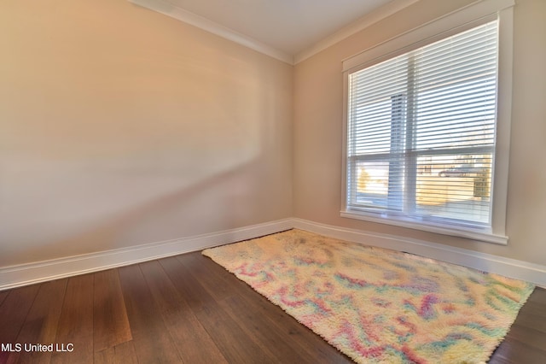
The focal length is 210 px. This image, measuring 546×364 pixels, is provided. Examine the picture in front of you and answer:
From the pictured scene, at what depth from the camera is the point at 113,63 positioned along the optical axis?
201cm

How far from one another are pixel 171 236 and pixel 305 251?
150 cm

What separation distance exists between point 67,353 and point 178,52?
2.61 m

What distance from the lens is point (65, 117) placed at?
6.00 feet

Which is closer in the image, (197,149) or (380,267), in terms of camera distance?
(380,267)

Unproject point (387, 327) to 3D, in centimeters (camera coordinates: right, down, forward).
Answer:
(65, 83, 122)

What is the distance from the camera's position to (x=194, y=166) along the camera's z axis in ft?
8.16

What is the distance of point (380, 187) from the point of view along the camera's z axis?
252 centimetres

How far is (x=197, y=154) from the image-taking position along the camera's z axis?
2.51 m

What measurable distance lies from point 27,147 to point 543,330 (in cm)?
369

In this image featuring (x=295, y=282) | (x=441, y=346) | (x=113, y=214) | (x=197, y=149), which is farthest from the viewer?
(x=197, y=149)

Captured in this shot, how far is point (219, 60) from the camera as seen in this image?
8.67 ft

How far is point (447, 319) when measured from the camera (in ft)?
4.21

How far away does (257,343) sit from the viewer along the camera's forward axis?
1.13m

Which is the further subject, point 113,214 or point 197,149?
point 197,149

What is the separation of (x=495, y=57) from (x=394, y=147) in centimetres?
101

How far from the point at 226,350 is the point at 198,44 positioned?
113 inches

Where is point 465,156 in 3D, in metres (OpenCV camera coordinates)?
(1.72, -0.23, 1.92)

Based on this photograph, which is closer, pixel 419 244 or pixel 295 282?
pixel 295 282

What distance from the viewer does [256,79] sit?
300 centimetres

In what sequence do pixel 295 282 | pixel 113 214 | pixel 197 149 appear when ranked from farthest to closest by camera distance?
pixel 197 149
pixel 113 214
pixel 295 282

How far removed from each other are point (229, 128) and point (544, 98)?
2820mm

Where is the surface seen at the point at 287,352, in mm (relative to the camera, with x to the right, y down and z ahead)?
(71, 854, 1075)
